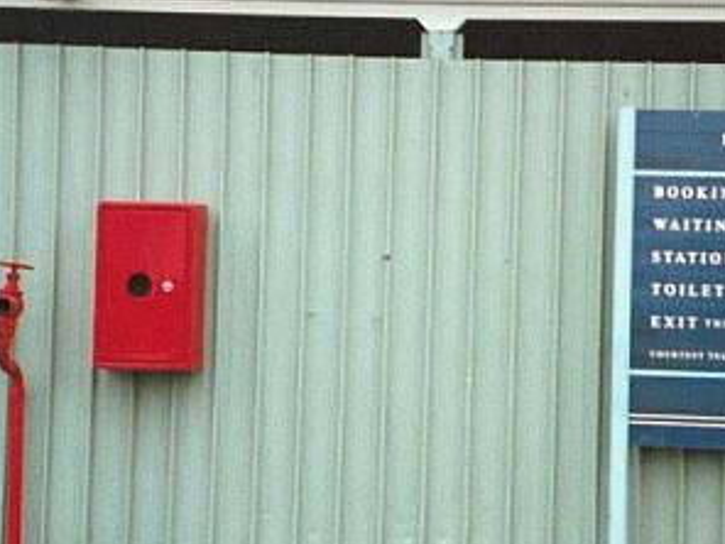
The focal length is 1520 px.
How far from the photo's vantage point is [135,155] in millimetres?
7810

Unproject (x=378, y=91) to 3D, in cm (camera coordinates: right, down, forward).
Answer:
(8, -91, 771)

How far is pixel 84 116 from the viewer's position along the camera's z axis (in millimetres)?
7821

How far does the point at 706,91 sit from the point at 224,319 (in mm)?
2686

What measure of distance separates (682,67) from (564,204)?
0.89m

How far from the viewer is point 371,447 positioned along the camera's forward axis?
7663 millimetres

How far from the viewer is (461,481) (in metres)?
7.62

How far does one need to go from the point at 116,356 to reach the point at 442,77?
214 centimetres

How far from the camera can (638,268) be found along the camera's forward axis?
7.36 meters

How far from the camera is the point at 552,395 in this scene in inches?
298

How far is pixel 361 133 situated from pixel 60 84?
156cm

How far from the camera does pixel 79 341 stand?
7.83 meters

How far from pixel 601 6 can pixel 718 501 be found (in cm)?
275

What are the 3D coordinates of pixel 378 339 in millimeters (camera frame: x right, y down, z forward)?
(82, 341, 7686)

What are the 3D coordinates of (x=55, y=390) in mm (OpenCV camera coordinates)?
(-1572, 609, 7813)

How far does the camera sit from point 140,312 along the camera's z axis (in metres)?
7.46

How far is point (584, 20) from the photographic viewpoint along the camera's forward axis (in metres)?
8.36

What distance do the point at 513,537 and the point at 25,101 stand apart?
131 inches
